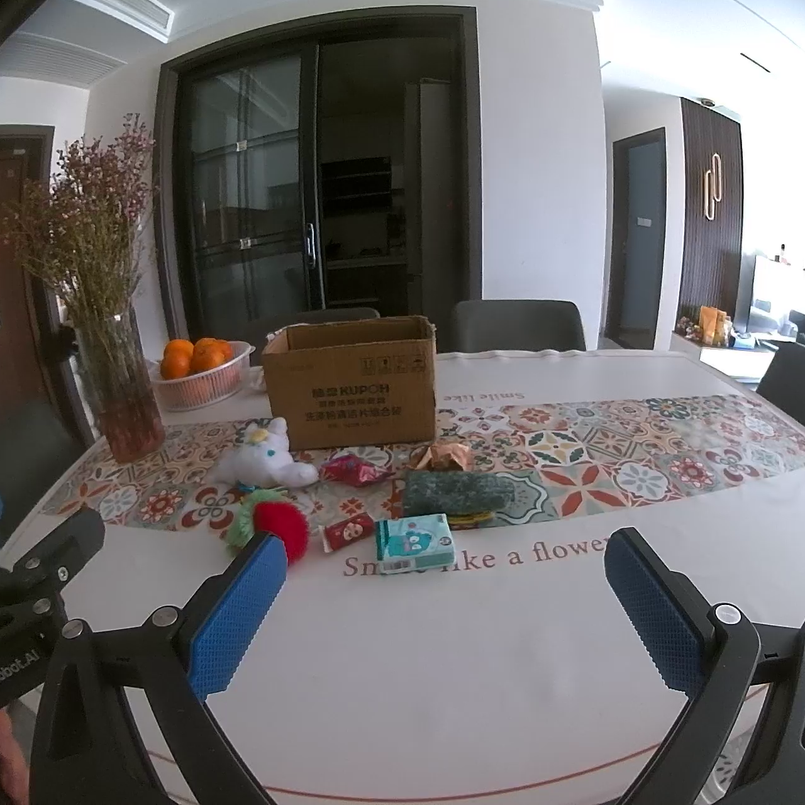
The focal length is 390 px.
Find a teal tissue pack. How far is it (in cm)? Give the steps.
Position in the image: (419, 542)
Endpoints: (377, 548), (452, 538)
Apparent size = sqrt((452 - 377)^2 + (548 - 538)^2) = 76 px
Real size: about 7.1 cm
Distance = focal length * real size / apparent size = 390 * 7.1 / 76 = 36.4 cm
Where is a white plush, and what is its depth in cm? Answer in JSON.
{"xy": [261, 463], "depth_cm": 43.0}
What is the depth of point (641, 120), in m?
2.322
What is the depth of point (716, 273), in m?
2.391
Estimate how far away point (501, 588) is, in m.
0.329
